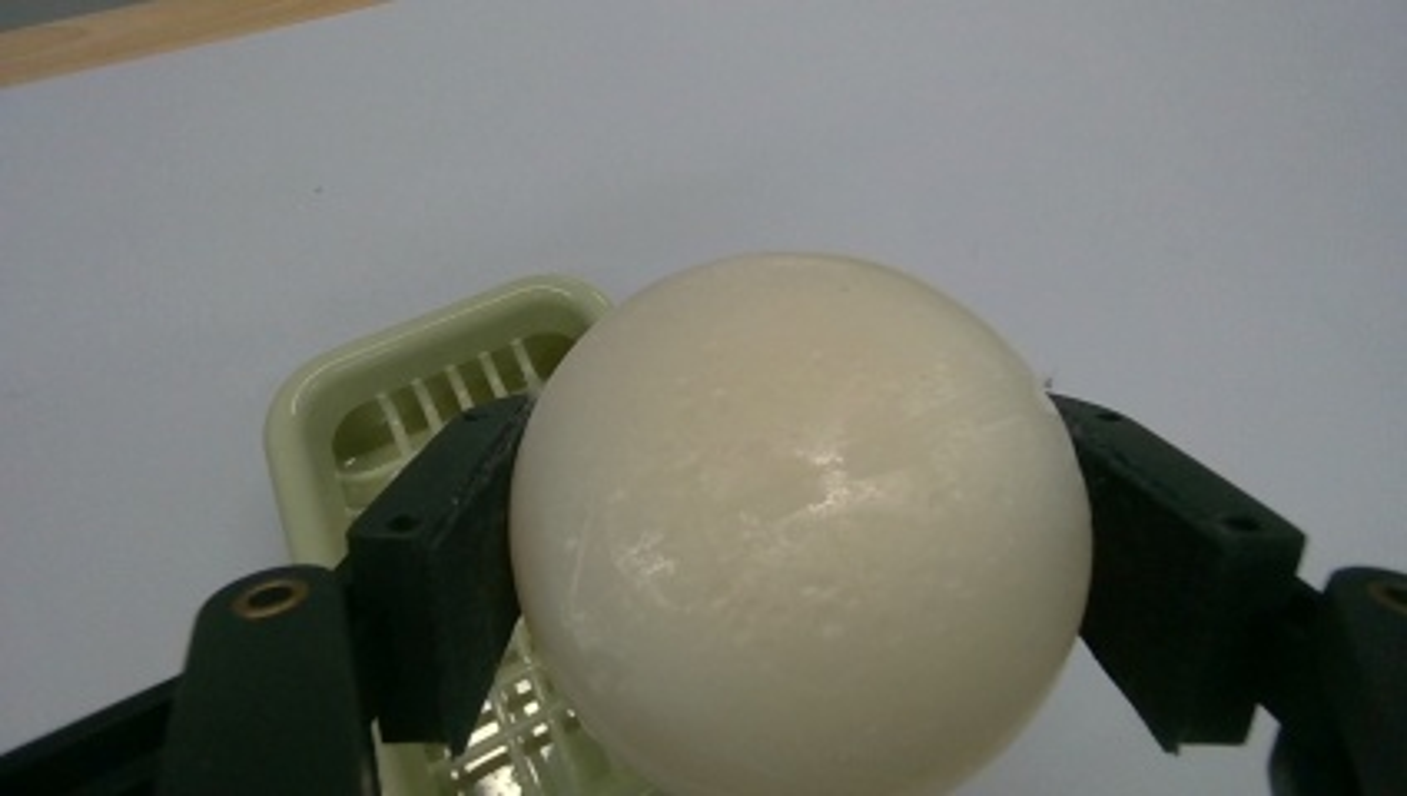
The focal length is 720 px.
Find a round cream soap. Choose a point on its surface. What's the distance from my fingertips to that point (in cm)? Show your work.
Where the fingertips would meet: at (765, 446), depth ≈ 11.4 cm
Round cream soap: at (804, 509), depth ≈ 6.9 cm
Ahead = object depth - fingertip depth = 6.9 - 11.4 = -4.5 cm
Right of the fingertips ≈ 0.0 cm
Down from the fingertips ≈ 0.3 cm
Distance = √(ahead² + right² + down²) = √((-4.5)² + 0.0² + 0.3²) = 4.5 cm
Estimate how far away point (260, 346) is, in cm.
20.5
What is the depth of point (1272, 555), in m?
0.065
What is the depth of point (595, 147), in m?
0.246
